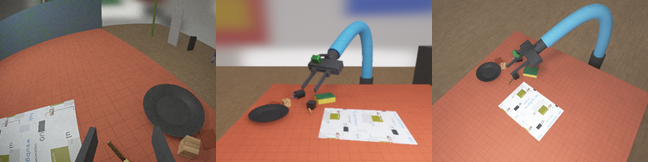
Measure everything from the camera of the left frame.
Give me the direct distance from the tile at (208, 139) to the bolt at (119, 154). Tell me briefly. -> 19.1cm or so.
If you stretched a string from the plate at (174, 110) straight to pixel (150, 157), how long would it be? Tell me briefly. -> Somewhere around 12.2cm.
Is the distance from the camera to the plate at (174, 110) greater than the distance to pixel (139, 85)? (Y/N) -> N.
What's the distance from my viewpoint to the bolt at (119, 154)? Tell me briefly. -> Estimated at 16.0cm.
I need to know which of the tile at (208, 139) and pixel (122, 48) is farther from the camera. Answer in a sentence. -> Pixel (122, 48) lies farther out.
What's the z-distance of pixel (190, 65) from the camera? Tell me briefly. -> Looks like 174.3cm.
Next: pixel (150, 157) or pixel (215, 104), which is closer to the camera? Answer in a sentence. -> That would be pixel (150, 157).
